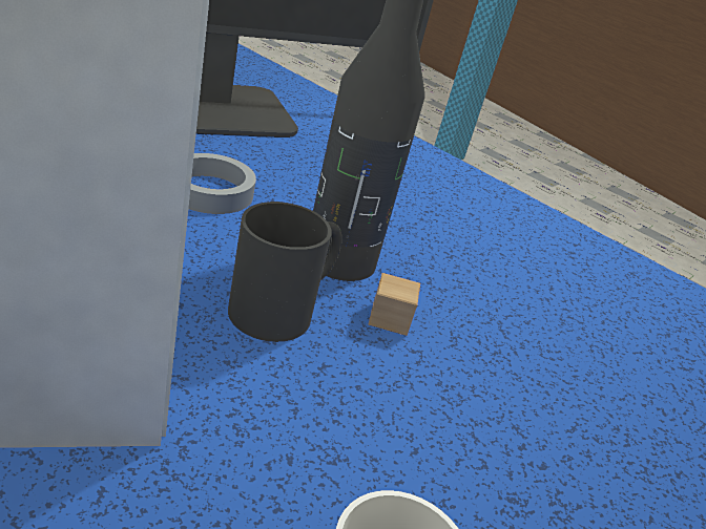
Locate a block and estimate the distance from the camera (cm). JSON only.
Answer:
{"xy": [394, 303], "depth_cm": 60.5}

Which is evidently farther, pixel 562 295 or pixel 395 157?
pixel 562 295

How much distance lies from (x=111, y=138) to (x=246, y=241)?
0.216 m

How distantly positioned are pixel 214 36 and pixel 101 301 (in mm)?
626

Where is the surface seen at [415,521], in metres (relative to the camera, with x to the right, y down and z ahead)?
(0.033, 0.136, 0.364)

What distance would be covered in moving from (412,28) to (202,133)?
40.4cm

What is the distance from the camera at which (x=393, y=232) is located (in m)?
0.778

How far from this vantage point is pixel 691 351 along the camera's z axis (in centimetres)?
70.6

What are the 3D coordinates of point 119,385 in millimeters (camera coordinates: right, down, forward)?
(-146, 76, 418)

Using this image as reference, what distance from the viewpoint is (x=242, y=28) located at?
909 millimetres

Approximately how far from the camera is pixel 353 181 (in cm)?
61.6

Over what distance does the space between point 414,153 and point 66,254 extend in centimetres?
69.2

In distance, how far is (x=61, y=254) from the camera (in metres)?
0.357

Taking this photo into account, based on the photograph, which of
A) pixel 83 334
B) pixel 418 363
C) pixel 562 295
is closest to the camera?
pixel 83 334

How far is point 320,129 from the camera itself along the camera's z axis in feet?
3.245

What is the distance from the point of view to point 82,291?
0.373 m

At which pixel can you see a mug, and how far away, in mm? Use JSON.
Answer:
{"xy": [279, 272], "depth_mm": 534}

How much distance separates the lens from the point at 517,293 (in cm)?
72.6
